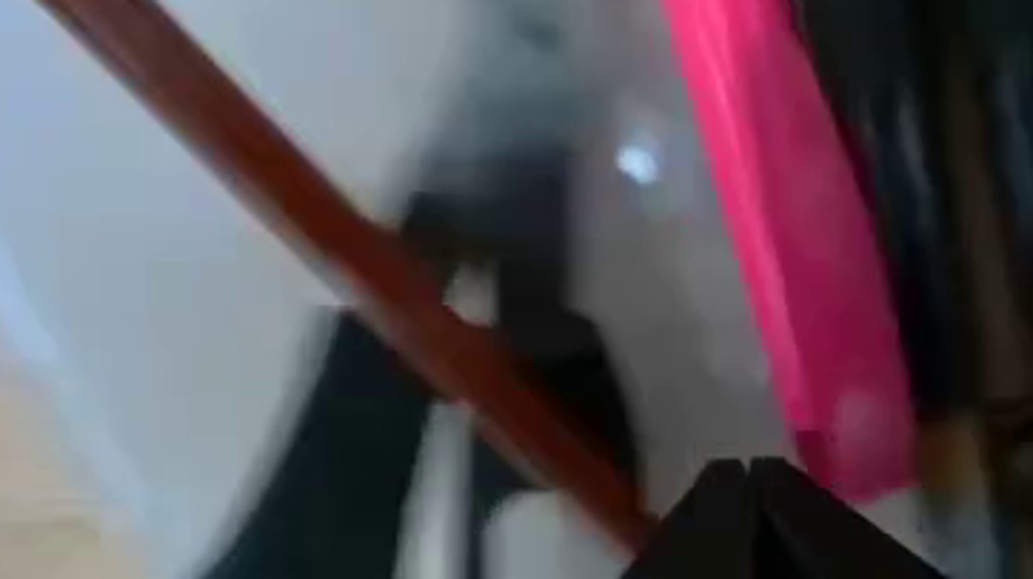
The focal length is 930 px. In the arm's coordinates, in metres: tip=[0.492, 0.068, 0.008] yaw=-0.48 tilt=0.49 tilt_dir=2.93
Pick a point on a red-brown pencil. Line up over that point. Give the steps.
Red-brown pencil: at (589, 466)
Spot straight below the gripper: (778, 435)
Gap right in the image ≈ -0.026 m
Gap up in the image ≈ -0.010 m
Image right, in the arm's axes = (cos(yaw), sin(yaw)) = (cos(-0.48), sin(-0.48)) = (0.887, -0.462)
Image up, in the arm's axes = (-sin(yaw), cos(yaw)) = (0.462, 0.887)
Move = gap right * image right + gap up * image up = -0.026 * (0.887, -0.462) + (-0.010) * (0.462, 0.887) = (-0.028, 0.003) m
Goal = tip + move = (0.492, 0.068) + (-0.028, 0.003) = (0.464, 0.071) m
Length of the move = sqrt((-0.028)^2 + 0.003^2) = 0.028 m
Lined up to begin with (within 0.02 m)? 0.028 >= 0.02, so no
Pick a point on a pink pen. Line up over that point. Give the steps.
Pink pen: at (766, 144)
Spot straight below the gripper: (778, 435)
Gap right in the image ≈ -0.001 m
Gap up in the image ≈ 0.040 m
Image right, in the arm's axes = (cos(yaw), sin(yaw)) = (cos(-0.48), sin(-0.48)) = (0.887, -0.462)
Image up, in the arm's axes = (-sin(yaw), cos(yaw)) = (0.462, 0.887)
Move = gap right * image right + gap up * image up = -0.001 * (0.887, -0.462) + 0.040 * (0.462, 0.887) = (0.018, 0.036) m
Goal = tip + move = (0.492, 0.068) + (0.018, 0.036) = (0.510, 0.104) m
Length of the move = sqrt(0.018^2 + 0.036^2) = 0.040 m
Lined up to begin with (within 0.02 m)? 0.040 >= 0.02, so no
